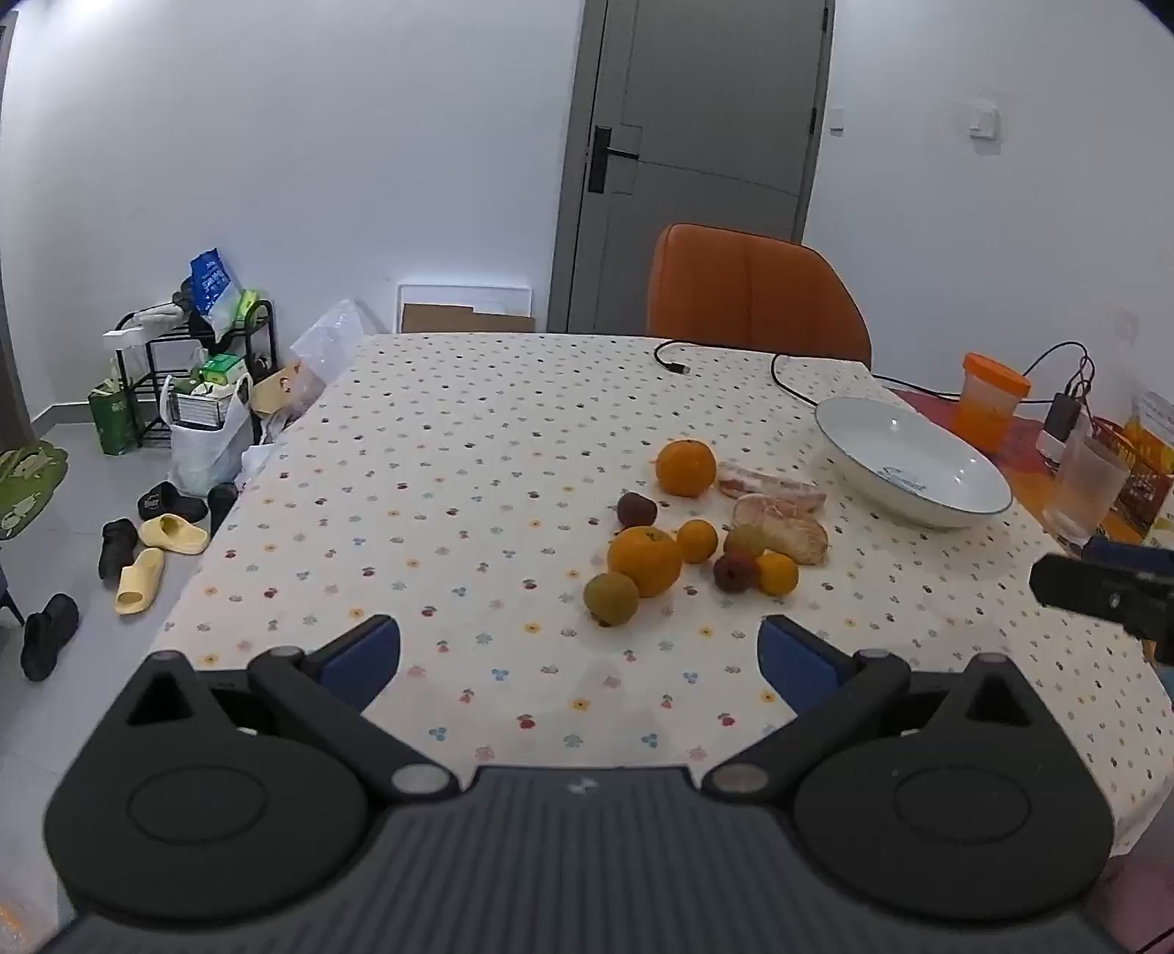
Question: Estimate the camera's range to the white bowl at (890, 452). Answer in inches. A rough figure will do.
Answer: 19 inches.

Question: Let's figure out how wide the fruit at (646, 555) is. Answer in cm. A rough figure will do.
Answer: 4 centimetres.

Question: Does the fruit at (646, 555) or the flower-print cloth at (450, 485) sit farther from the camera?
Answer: The flower-print cloth.

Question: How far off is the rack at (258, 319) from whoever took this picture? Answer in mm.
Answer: 1574 millimetres.

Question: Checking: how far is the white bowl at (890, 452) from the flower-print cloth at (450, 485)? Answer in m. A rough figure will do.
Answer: 0.42 metres.

